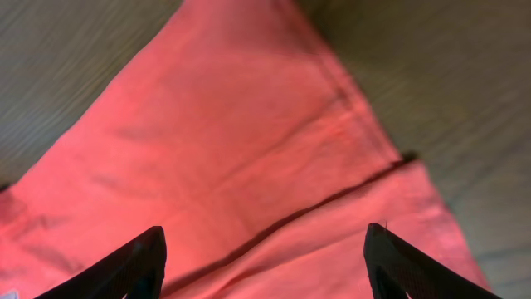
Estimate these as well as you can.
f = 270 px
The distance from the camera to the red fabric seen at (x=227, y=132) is 238 mm.
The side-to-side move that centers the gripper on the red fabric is 32 mm left.
